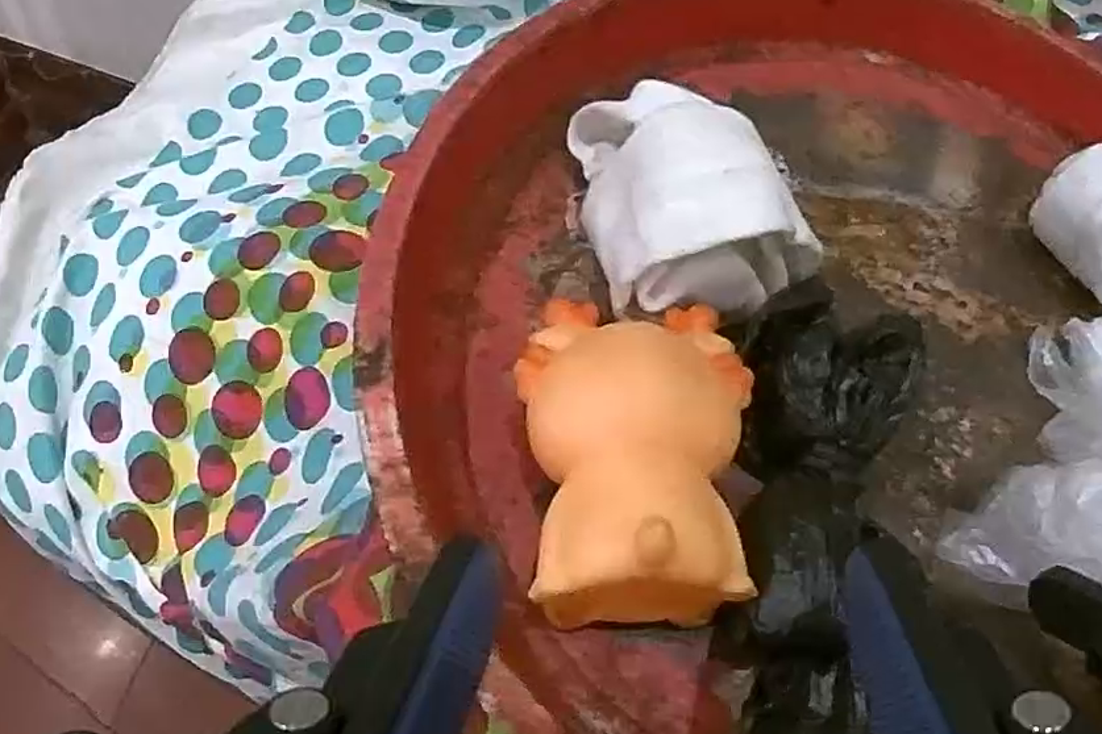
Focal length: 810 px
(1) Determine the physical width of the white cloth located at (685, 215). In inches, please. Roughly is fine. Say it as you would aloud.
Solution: two inches
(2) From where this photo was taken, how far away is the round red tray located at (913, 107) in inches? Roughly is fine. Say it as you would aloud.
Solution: twelve inches
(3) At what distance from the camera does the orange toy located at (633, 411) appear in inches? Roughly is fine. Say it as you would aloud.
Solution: seven inches
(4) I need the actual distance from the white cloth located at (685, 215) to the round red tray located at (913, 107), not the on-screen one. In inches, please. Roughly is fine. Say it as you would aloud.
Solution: six inches
